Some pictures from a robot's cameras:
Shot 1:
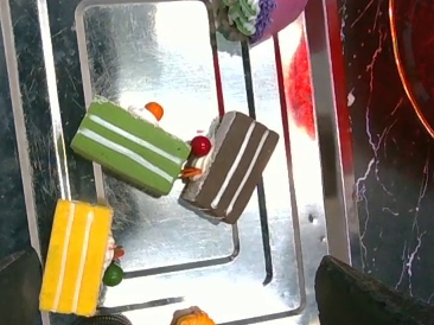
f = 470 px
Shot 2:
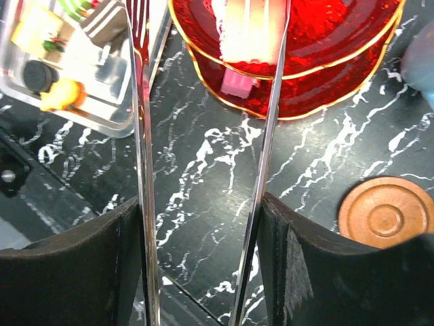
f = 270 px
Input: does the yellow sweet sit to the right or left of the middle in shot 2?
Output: Left.
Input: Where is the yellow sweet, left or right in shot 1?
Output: Left.
